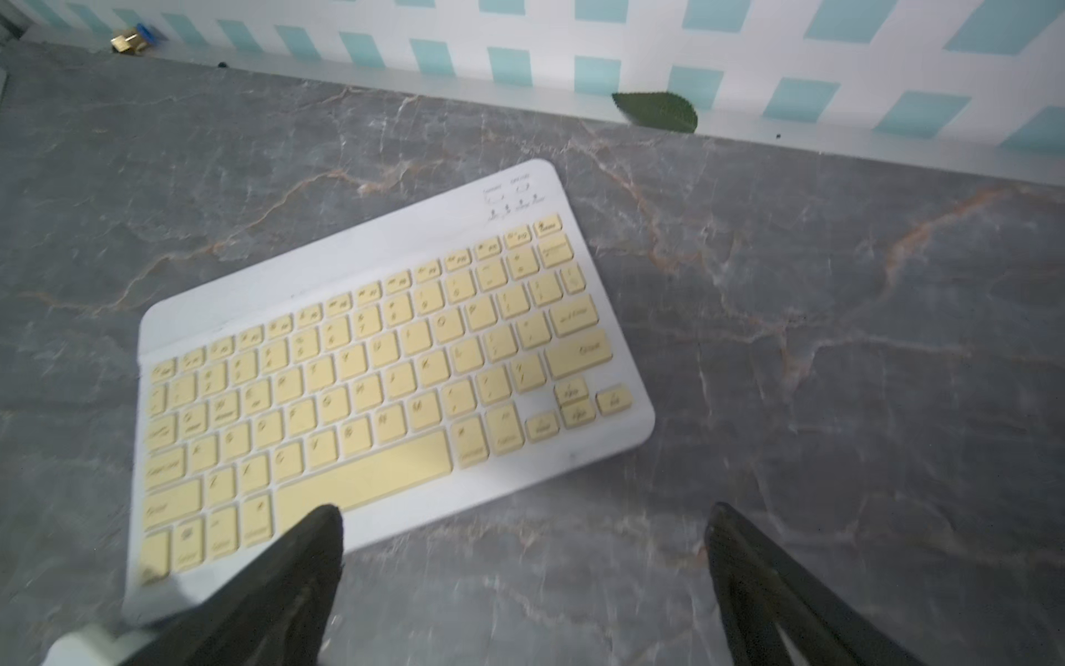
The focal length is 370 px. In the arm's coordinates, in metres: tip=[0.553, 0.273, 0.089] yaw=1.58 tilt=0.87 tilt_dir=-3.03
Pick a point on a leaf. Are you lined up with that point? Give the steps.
Leaf: at (652, 109)
Going straight down, the gripper lands at: (546, 518)
Gap right in the image ~ 0.073 m
Gap up in the image ~ 0.222 m
Image right, in the arm's axes = (cos(yaw), sin(yaw)) = (cos(1.58), sin(1.58)) = (-0.009, 1.000)
Image up, in the arm's axes = (-sin(yaw), cos(yaw)) = (-1.000, -0.009)
Move = gap right * image right + gap up * image up = 0.073 * (-0.009, 1.000) + 0.222 * (-1.000, -0.009) = (-0.223, 0.071) m
New position = tip + move = (0.553, 0.273) + (-0.223, 0.071) = (0.330, 0.344) m
Distance to move = sqrt((-0.223)**2 + 0.071**2) = 0.234 m
Lined up (within 0.02 m)? 0.234 >= 0.02, so no
